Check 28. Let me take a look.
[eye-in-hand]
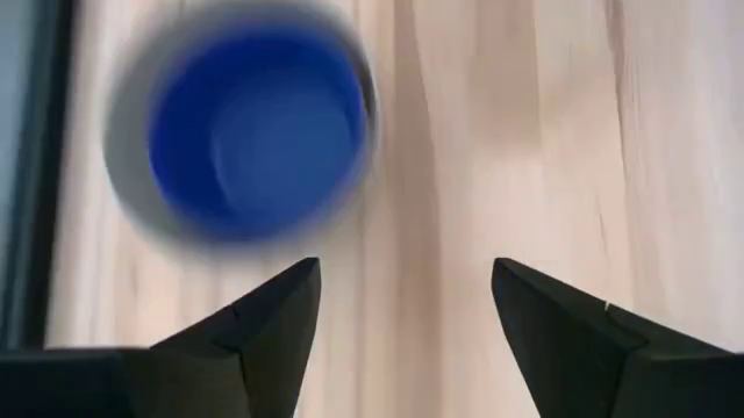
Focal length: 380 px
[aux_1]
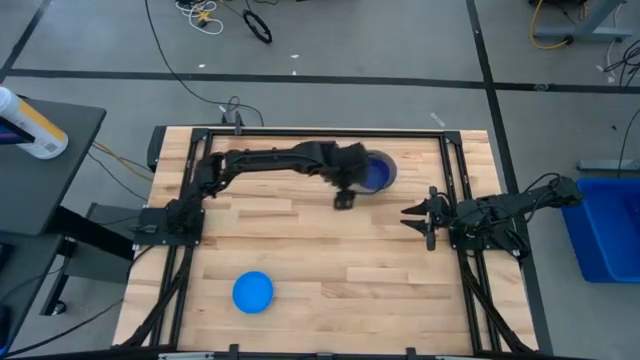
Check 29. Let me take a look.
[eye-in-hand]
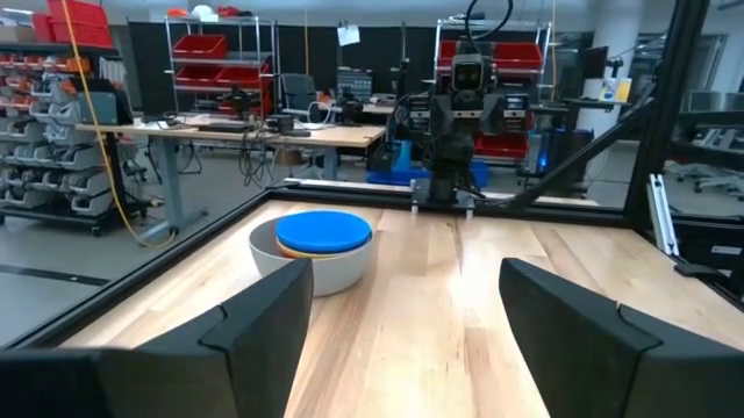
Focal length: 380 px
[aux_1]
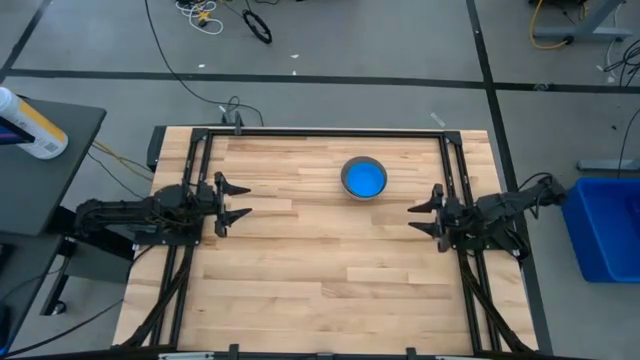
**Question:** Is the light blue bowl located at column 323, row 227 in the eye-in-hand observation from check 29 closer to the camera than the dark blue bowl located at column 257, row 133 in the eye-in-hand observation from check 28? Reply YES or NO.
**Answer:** NO.

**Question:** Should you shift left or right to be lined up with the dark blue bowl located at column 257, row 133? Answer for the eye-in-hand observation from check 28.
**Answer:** Left.

